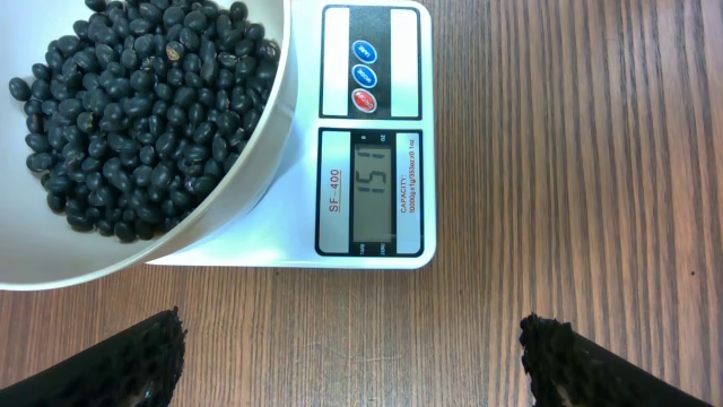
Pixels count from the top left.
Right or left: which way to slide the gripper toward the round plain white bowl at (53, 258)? left
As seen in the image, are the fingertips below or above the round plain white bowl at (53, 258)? below
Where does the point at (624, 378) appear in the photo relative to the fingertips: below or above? below
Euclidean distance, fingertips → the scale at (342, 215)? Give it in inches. 4.0
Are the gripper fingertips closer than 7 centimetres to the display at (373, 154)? no
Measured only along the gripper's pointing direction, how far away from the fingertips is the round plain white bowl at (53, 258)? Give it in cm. 4.9
